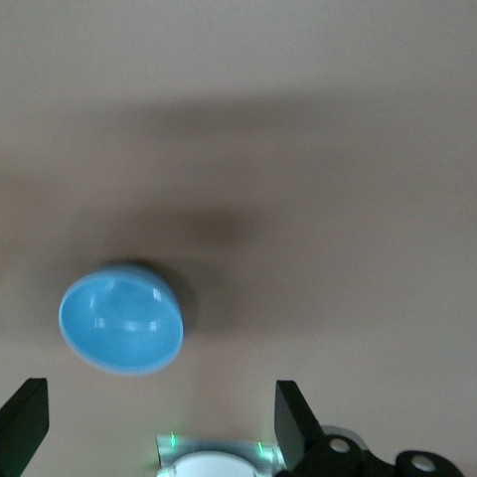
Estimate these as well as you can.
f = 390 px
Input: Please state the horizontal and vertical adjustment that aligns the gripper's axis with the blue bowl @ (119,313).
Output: 7.3 centimeters to the left; 5.0 centimeters down
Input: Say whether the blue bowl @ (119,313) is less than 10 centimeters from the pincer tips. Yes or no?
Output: no
